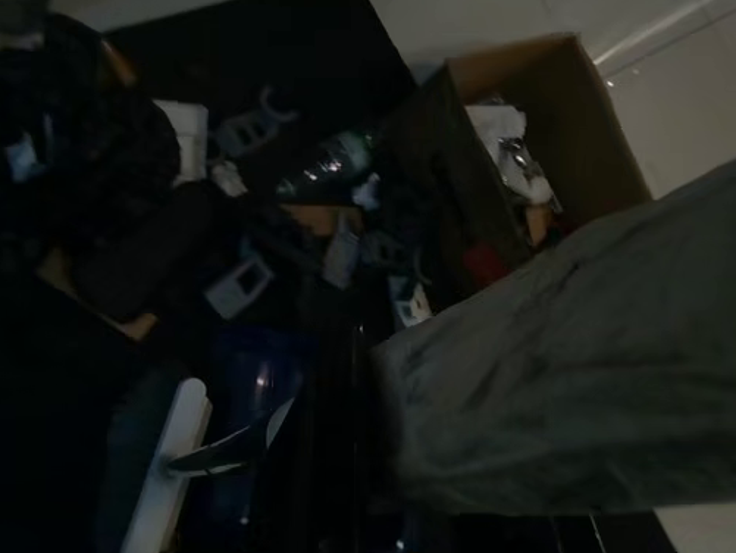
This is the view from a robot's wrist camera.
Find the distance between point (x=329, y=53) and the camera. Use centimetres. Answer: Roughly 61.2 centimeters
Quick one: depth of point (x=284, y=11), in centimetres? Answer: Roughly 59.8 centimeters
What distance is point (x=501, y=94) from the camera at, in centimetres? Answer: Roughly 69.1 centimeters
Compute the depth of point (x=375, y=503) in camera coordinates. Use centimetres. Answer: Roughly 7.4 centimeters
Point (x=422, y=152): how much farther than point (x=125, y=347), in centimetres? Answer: Roughly 10.9 centimeters
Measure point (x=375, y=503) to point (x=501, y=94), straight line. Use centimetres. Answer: Roughly 68.0 centimeters
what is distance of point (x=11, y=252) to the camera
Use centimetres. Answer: Roughly 42.7 centimeters
